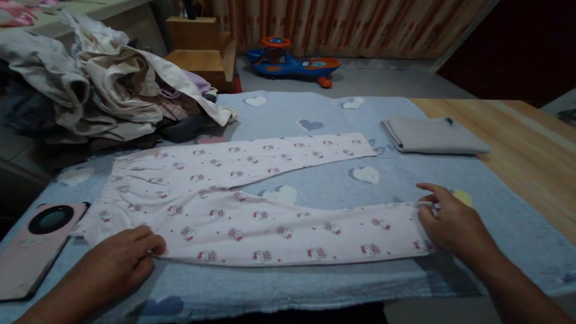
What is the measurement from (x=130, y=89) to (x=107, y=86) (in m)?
0.087

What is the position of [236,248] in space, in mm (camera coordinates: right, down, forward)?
(-80, 174, 332)

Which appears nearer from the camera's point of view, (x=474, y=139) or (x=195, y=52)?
(x=474, y=139)

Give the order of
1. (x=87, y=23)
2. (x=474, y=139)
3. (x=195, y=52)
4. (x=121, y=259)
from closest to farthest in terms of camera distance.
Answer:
(x=121, y=259)
(x=87, y=23)
(x=474, y=139)
(x=195, y=52)

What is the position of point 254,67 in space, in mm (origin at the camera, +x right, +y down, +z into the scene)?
(-318, -1183, 1808)

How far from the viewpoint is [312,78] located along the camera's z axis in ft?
5.835

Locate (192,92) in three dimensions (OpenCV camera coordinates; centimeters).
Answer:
(-20.7, -19.9, 40.8)

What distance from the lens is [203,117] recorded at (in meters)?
0.480

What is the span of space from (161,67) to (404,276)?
65.1cm

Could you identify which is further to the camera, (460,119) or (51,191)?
(460,119)

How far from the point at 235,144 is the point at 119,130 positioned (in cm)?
25.2

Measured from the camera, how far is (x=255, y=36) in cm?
163.1

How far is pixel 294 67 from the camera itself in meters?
1.726

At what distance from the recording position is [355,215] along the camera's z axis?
0.388 metres

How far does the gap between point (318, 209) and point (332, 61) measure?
183.1 cm

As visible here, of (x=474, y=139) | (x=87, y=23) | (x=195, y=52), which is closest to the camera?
(x=87, y=23)

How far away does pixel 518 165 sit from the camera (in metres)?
0.540

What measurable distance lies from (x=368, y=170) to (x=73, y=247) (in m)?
0.573

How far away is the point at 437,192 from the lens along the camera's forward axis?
360 mm

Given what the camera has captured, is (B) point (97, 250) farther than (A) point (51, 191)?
No

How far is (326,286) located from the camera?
1.094 ft

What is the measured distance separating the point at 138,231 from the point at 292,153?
34.9 cm

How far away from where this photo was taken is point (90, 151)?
1.345 ft
